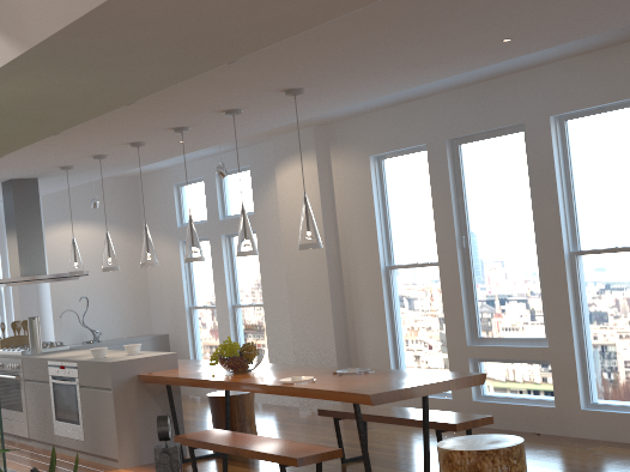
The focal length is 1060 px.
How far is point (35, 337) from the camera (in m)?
9.908
